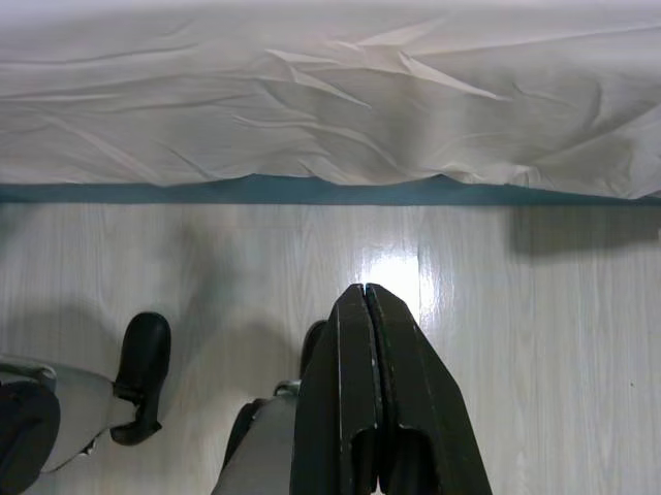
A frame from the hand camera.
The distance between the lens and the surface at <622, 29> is 0.24 m.
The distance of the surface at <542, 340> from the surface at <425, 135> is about 0.50 m.
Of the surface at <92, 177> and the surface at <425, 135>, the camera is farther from the surface at <92, 177>.
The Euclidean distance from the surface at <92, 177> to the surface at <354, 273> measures 0.39 m.
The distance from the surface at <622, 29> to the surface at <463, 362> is 0.53 m.
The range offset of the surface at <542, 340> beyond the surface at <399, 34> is 0.43 m.
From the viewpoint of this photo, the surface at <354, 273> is 0.66 m away.
